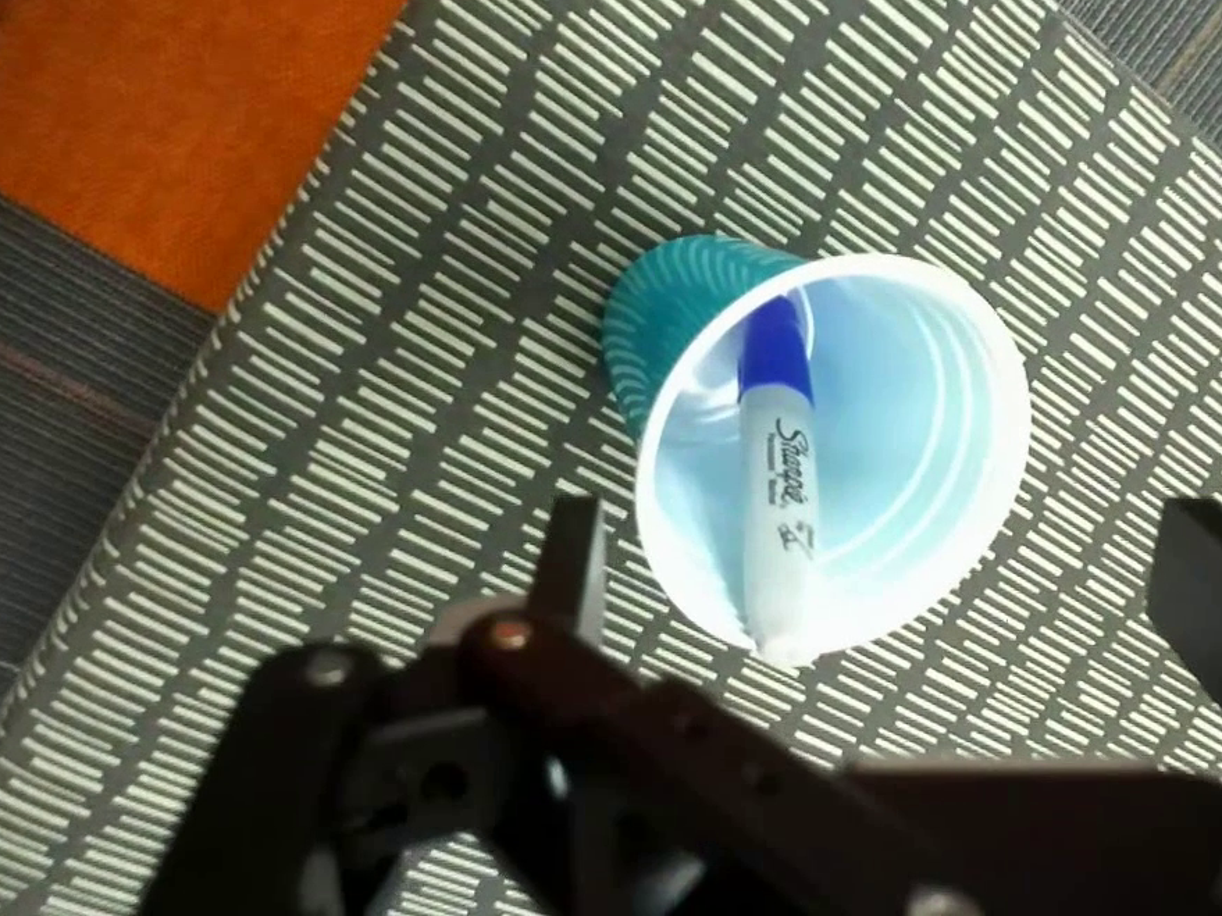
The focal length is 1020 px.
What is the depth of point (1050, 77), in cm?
34.1
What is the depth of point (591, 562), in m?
0.135
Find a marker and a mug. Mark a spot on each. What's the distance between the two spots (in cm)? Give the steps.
Marker: at (780, 487), depth: about 25.3 cm
Mug: at (890, 424), depth: about 27.1 cm
Gap across the image: about 3.5 cm
Depth gap = 27.1 - 25.3 = 1.8 cm
Straight-line distance = sqrt(gap across the image^2 + depth gap^2) = sqrt(3.5^2 + 1.8^2) = 3.9 cm
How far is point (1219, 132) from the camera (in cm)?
104.5
